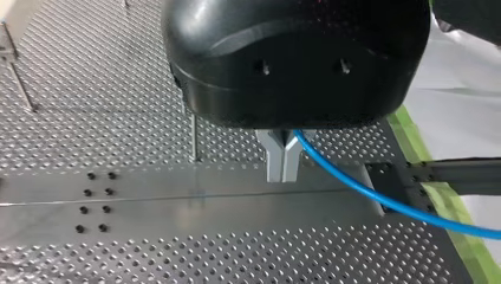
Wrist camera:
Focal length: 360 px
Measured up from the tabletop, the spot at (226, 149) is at 0.000 m.
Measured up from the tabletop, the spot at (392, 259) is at 0.015 m.
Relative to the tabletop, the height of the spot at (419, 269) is 0.018 m.
